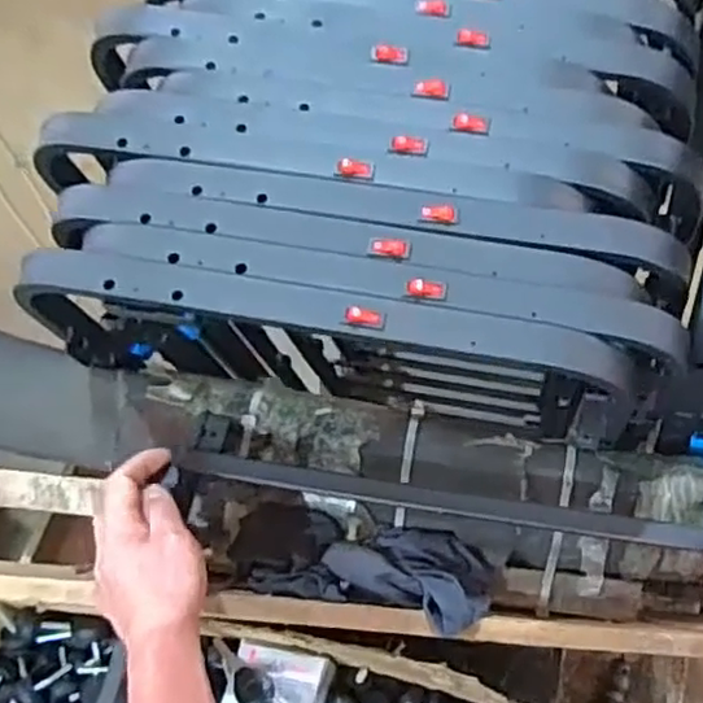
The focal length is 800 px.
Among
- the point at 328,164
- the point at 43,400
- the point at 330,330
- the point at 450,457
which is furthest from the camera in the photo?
the point at 43,400

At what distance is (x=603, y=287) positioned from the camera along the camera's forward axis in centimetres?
56.6

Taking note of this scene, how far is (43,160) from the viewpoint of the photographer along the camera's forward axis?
71.8cm

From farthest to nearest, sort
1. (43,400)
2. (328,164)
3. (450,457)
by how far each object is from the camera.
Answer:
(43,400) → (450,457) → (328,164)

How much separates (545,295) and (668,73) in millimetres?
273

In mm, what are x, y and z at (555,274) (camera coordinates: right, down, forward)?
(149, -54, 572)

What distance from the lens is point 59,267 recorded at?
63.8cm

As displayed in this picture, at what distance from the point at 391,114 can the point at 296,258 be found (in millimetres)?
153

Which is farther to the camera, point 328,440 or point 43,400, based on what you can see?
point 43,400

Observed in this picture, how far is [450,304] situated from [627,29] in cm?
33.2

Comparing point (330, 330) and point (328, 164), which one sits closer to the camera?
point (330, 330)

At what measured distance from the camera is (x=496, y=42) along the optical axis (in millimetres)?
700

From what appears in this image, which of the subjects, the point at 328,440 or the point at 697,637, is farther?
the point at 328,440

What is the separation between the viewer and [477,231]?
0.593 metres

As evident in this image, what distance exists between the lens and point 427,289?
564 mm

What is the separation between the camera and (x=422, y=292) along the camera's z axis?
562mm

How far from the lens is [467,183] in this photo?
624 millimetres

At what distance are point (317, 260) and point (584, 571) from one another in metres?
0.345

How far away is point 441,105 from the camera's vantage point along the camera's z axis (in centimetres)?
66.5

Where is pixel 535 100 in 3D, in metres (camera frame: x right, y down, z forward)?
(0.151, -0.198, 0.663)

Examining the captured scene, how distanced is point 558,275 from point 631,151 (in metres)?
0.143

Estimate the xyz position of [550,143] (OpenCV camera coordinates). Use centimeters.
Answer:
(15.8, -15.9, 63.7)

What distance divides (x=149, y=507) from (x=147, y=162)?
264 mm
